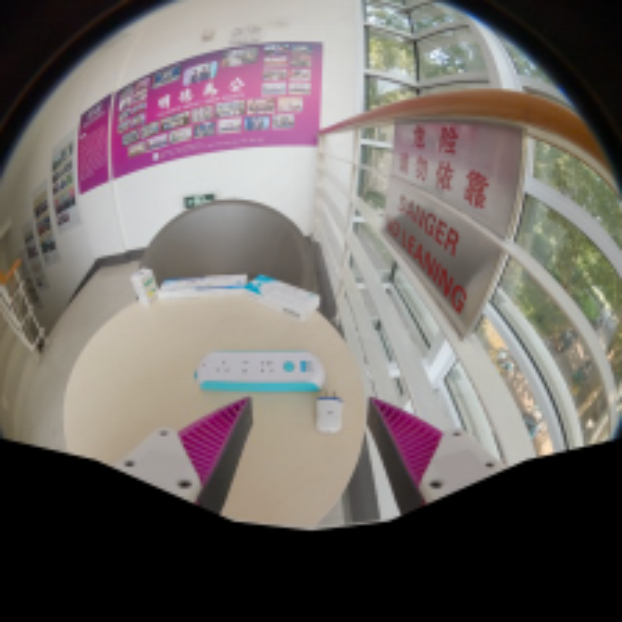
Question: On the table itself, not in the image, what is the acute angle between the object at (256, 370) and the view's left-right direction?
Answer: about 4 degrees

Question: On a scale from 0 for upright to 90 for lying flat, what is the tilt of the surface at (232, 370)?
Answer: about 89 degrees

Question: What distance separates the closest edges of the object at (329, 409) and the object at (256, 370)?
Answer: about 1.5 centimeters

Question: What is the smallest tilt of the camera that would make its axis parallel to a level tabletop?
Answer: about 39 degrees

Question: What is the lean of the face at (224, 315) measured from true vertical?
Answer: about 90 degrees

